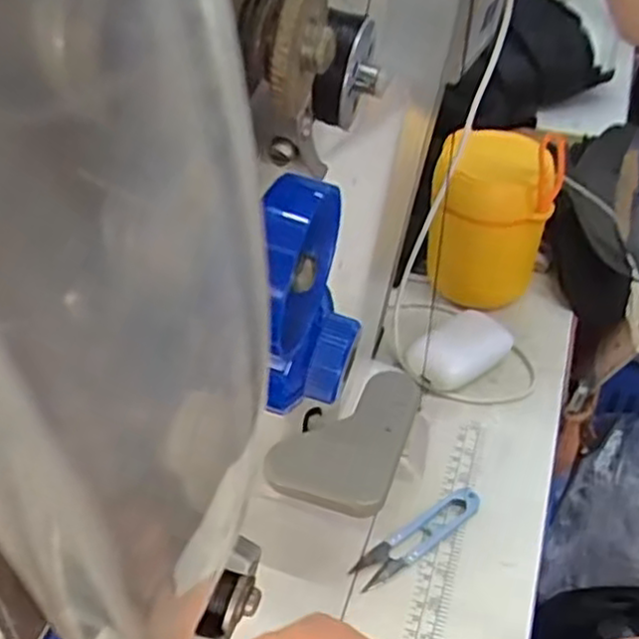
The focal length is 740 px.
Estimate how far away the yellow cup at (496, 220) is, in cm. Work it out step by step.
Edge pixels: (493, 130), (493, 311)
Physical span ≈ 14.8 cm
Span in the image = 311 - 130 = 181 px
Distance = focal length · physical span / span in the image = 740 · 14.8 / 181 = 60.5 cm
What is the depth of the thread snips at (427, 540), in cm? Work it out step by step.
Edge pixels: (350, 575), (471, 489)
Physical span ≈ 9.7 cm
Span in the image = √((471 - 350)² + (575 - 489)²) = 148 px
Distance = focal length · physical span / span in the image = 740 · 9.7 / 148 = 48.5 cm
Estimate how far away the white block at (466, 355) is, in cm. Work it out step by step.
Edge pixels: (416, 375), (497, 321)
Physical span ≈ 7.8 cm
Span in the image = √((497 - 416)² + (375 - 321)²) = 97 px
Distance = focal length · physical span / span in the image = 740 · 7.8 / 97 = 59.5 cm
